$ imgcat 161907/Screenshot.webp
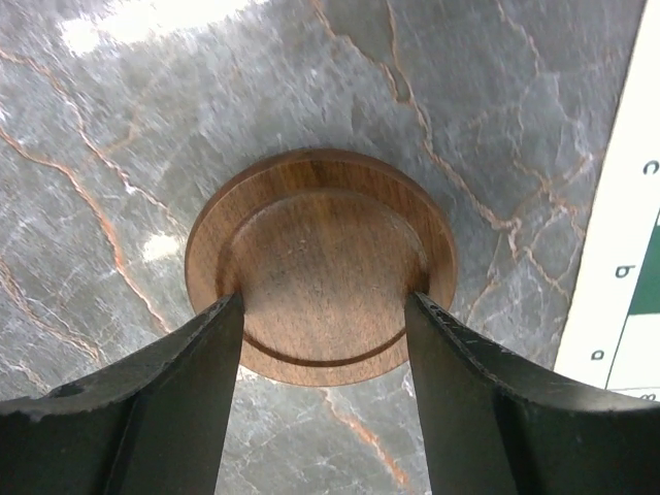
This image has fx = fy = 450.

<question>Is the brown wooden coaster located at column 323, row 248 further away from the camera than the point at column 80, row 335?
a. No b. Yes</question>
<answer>a</answer>
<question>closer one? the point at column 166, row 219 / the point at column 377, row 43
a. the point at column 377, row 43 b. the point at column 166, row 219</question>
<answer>a</answer>
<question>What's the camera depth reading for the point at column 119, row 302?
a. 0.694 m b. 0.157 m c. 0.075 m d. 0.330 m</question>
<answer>b</answer>
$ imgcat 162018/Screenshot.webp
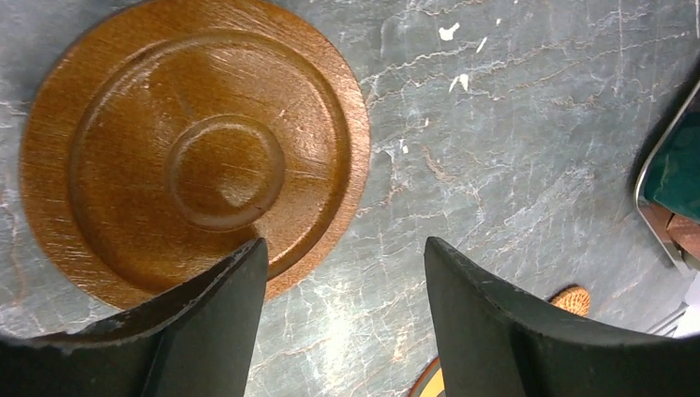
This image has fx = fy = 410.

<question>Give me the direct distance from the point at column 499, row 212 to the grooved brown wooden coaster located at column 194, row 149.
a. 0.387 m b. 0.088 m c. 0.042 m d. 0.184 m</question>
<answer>d</answer>
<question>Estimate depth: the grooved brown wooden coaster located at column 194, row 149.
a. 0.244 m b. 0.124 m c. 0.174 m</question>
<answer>b</answer>
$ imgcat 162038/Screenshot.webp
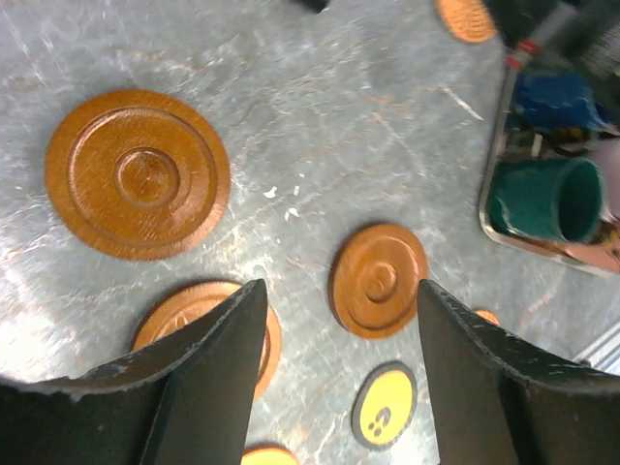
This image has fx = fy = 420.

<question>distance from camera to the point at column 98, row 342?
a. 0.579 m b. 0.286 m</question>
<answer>b</answer>
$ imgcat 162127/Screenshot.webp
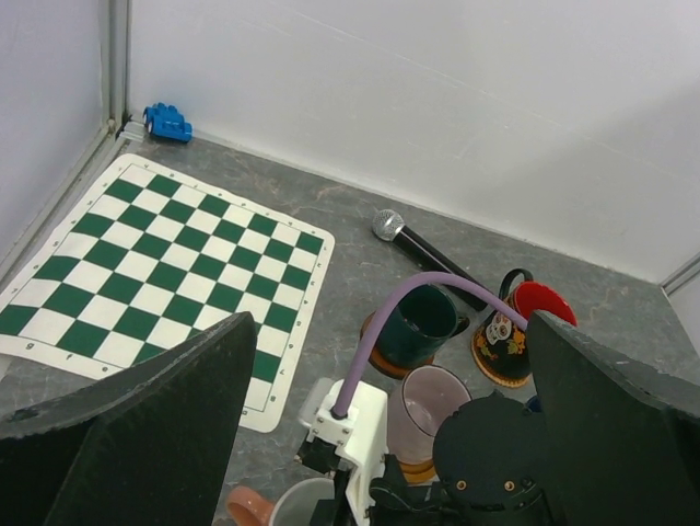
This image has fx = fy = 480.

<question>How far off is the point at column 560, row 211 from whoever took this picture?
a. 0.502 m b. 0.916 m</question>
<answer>b</answer>
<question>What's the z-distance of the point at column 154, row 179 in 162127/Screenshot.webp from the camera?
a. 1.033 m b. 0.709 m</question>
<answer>b</answer>
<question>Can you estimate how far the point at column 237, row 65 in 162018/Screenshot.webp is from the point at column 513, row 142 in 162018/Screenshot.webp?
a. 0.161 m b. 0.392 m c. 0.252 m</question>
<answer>a</answer>
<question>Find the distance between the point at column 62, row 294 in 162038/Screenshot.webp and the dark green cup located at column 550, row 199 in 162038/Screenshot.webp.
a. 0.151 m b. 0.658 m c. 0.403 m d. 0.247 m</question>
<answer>c</answer>
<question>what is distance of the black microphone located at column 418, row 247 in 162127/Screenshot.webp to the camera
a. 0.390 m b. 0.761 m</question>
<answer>b</answer>
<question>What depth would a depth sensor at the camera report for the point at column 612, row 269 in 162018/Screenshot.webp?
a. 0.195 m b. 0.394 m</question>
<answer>b</answer>
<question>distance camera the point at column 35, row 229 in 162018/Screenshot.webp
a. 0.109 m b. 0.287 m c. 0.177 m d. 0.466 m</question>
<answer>a</answer>
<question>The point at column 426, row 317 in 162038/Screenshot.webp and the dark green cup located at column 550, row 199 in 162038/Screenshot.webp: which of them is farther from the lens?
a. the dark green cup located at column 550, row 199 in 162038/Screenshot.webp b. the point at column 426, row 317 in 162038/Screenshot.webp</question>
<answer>a</answer>
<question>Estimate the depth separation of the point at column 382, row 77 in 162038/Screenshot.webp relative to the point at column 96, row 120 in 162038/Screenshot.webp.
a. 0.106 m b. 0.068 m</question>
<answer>a</answer>
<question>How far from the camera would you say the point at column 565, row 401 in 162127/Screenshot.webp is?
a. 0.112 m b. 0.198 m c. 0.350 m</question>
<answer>a</answer>
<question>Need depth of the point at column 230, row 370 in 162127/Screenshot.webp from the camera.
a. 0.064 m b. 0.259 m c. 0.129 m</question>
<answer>c</answer>
